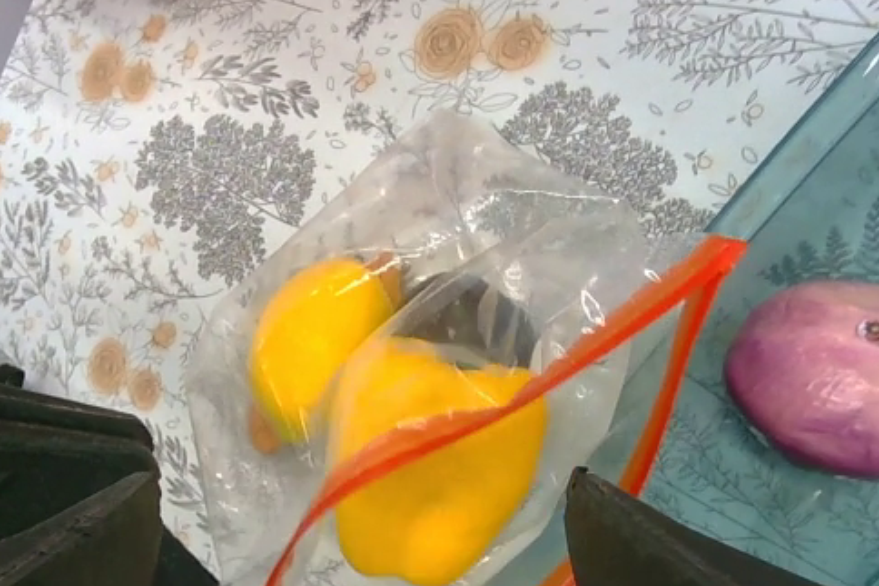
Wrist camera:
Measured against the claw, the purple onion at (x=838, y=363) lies right.
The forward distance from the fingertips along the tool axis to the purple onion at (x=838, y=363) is 3.1 in.
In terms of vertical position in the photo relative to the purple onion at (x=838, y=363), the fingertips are further down.
